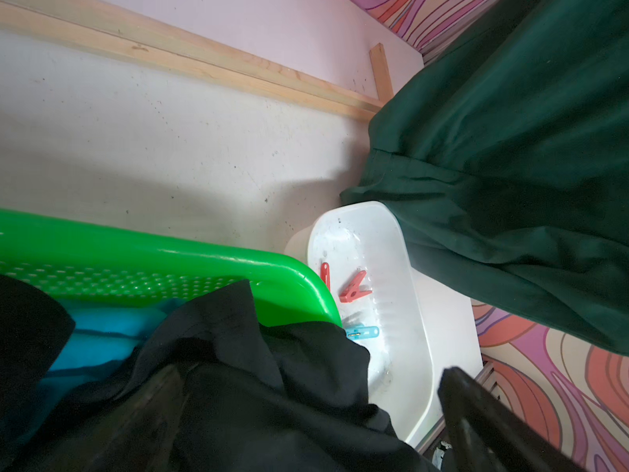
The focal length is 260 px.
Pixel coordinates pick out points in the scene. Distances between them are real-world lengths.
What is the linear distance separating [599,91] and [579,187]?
72 mm

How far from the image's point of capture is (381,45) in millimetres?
481

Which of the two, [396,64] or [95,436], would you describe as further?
[396,64]

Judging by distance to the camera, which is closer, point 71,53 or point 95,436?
point 95,436

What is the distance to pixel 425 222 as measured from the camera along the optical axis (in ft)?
0.969

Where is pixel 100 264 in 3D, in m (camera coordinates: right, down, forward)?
(-0.100, 0.012, 0.121)

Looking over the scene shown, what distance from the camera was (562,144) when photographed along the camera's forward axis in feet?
0.762

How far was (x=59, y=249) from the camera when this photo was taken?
0.110 meters

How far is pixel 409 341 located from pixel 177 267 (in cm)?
31.6

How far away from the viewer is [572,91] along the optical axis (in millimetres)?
227

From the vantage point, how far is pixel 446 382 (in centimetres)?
9.2

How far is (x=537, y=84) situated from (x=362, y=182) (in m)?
0.192

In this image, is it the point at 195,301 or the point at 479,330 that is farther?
the point at 479,330

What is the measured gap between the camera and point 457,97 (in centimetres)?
26.9

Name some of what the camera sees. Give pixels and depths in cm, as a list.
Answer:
- turquoise shirt (100, 342): 15.2 cm

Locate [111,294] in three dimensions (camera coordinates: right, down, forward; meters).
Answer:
(-0.127, 0.034, 0.162)

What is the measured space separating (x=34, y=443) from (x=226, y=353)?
0.089 meters

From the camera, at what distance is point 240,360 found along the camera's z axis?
15.5 cm
